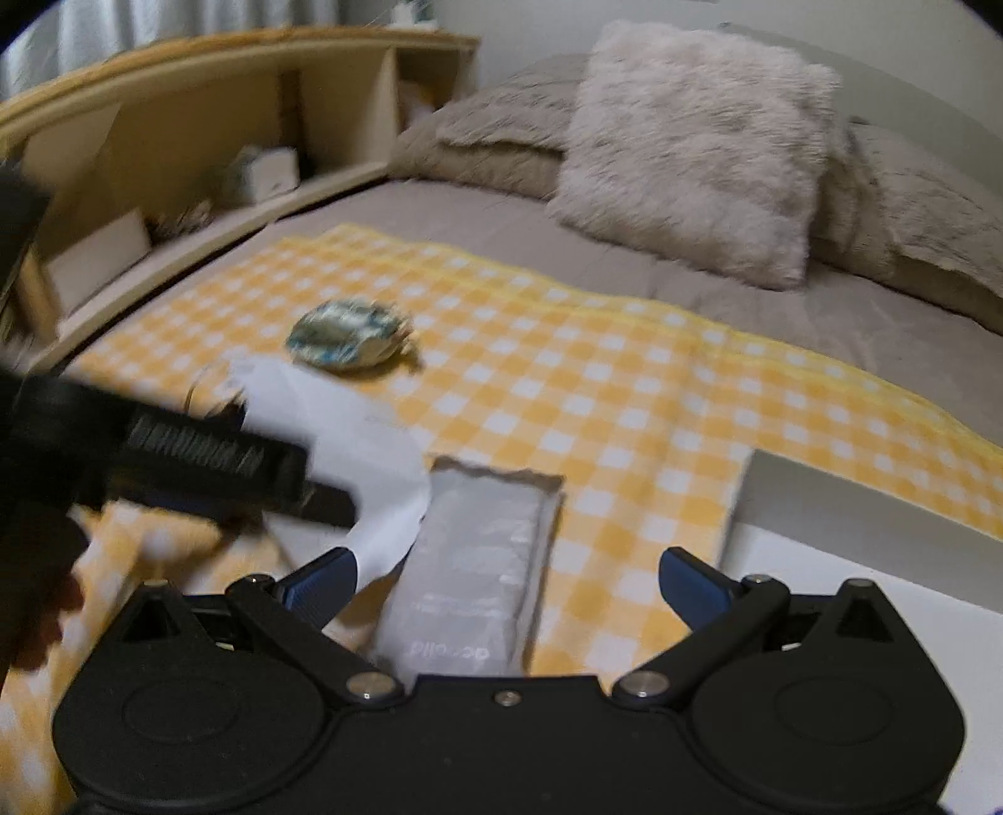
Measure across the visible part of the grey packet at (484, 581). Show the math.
True span ~ 6.2 cm
Edge pixels: (404, 563), (538, 594)
Apparent span = sqrt((538 - 404)**2 + (594 - 563)**2) = 138 px
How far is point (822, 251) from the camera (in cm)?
54.7
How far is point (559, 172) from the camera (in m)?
0.640
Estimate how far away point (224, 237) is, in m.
0.498
